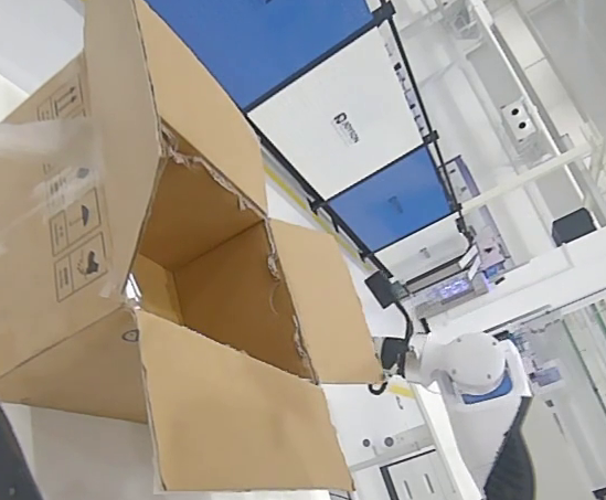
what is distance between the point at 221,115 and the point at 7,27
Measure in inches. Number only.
62.8

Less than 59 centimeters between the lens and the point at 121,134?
Yes.

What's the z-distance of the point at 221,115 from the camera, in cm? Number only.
66.4

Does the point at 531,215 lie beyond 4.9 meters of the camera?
Yes.

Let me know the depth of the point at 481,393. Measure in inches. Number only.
27.0

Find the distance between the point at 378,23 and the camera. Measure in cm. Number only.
343.9

